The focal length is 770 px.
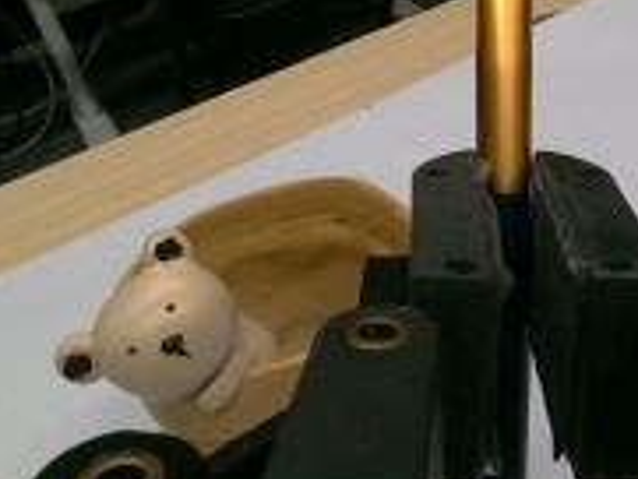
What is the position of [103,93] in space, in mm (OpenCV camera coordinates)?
(-468, -328, 1807)

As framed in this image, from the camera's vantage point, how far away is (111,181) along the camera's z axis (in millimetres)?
405

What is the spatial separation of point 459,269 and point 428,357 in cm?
1.5

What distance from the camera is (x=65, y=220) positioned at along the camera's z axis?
389mm

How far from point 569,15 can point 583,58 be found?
0.05 metres

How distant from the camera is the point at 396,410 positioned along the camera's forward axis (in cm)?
6.3

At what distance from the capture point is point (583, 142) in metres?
0.32

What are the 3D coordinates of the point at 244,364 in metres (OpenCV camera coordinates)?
(-0.015, 0.026, 0.167)

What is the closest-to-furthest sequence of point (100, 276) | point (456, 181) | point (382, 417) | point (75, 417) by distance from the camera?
point (382, 417)
point (456, 181)
point (75, 417)
point (100, 276)

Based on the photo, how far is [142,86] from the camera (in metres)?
1.81

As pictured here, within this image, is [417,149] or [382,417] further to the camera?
[417,149]

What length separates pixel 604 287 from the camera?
0.08m

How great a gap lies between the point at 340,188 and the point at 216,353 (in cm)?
7.1

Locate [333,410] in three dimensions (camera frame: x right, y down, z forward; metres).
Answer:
(0.001, 0.014, 0.064)

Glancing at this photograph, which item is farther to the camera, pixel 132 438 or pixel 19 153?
pixel 19 153

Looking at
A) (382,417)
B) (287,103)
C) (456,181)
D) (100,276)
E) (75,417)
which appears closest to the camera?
(382,417)

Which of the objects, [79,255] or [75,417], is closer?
[75,417]

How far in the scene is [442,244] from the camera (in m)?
0.09

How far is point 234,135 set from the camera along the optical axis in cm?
41.8

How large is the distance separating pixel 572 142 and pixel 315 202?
0.512 ft

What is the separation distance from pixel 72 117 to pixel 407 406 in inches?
72.18

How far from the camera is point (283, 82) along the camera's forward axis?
1.463ft

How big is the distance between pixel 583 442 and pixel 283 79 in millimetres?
389
